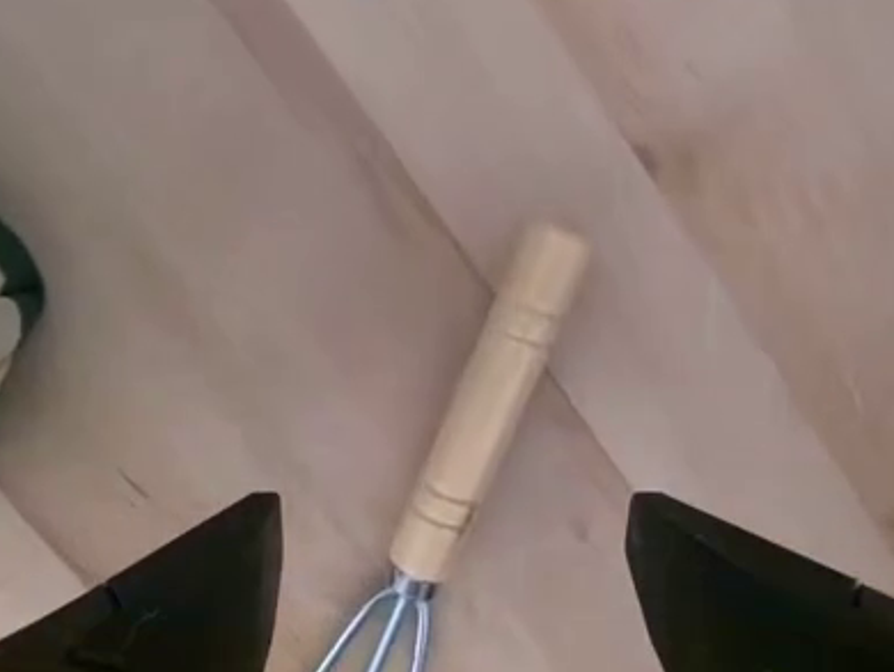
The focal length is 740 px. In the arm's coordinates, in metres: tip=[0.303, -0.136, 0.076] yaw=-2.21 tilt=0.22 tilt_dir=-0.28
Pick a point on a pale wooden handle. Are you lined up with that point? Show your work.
Pale wooden handle: at (507, 363)
Where the gripper would land: (459, 442)
Gap right in the picture ~ 0.011 m
Gap up in the picture ~ 0.018 m
Picture right, in the arm's axes = (cos(yaw), sin(yaw)) = (cos(-2.21), sin(-2.21)) = (-0.597, -0.803)
Picture up, in the arm's axes = (-sin(yaw), cos(yaw)) = (0.803, -0.597)
Move = gap right * picture right + gap up * picture up = 0.011 * (-0.597, -0.803) + 0.018 * (0.803, -0.597) = (0.008, -0.020) m
Goal = tip + move = (0.303, -0.136) + (0.008, -0.020) = (0.311, -0.156) m
Distance to move = sqrt(0.008**2 + (-0.020)**2) = 0.022 m
Lined up (within 0.02 m)? 0.022 >= 0.02, so no
